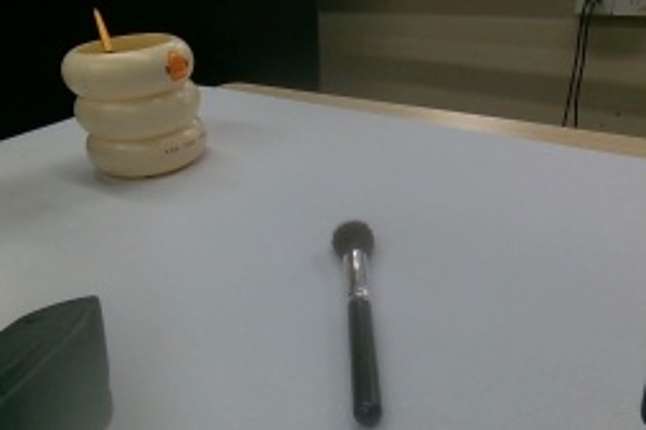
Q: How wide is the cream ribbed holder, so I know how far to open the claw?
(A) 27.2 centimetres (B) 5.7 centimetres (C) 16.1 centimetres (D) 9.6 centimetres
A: D
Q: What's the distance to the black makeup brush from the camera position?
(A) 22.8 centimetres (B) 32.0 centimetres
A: B
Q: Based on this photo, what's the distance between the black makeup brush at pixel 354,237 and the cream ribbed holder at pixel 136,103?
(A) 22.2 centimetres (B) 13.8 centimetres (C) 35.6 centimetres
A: A
